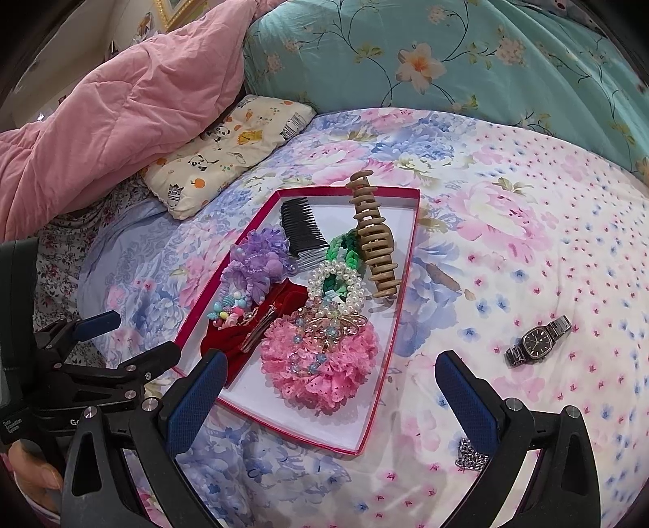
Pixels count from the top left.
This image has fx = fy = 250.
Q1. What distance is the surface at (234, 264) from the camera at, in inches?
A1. 9.7

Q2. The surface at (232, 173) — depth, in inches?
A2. 19.2

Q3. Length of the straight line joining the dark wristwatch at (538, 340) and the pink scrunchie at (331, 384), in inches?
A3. 7.3

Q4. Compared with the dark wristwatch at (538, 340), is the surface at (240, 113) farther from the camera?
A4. yes

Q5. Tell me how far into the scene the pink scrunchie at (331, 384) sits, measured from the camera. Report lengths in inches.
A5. 6.7

